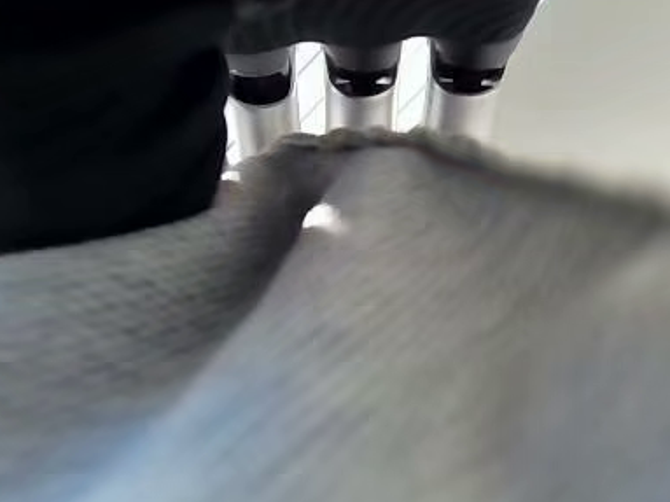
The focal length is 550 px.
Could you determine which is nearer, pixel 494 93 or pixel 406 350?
pixel 406 350

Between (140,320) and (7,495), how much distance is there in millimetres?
25

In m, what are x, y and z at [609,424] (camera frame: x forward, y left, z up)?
(0.075, -0.037, -0.023)

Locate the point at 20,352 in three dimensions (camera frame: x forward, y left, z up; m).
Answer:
(0.072, 0.041, -0.013)

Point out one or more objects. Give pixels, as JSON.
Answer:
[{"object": "cloth", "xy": [420, 382]}]

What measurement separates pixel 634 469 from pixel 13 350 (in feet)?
0.268

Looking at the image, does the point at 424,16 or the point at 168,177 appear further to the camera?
the point at 424,16

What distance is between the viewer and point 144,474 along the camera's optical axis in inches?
2.88

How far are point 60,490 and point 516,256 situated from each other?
0.071 m

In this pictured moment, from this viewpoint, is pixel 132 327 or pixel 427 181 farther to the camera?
pixel 427 181

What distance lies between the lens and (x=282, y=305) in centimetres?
8.4

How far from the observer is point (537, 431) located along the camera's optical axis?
0.252 feet

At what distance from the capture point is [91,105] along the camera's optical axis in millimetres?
50

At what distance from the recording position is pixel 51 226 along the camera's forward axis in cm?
6.2

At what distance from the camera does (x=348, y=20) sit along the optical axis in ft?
0.293

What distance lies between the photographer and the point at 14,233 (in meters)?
0.061

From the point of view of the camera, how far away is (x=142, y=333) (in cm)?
7.6
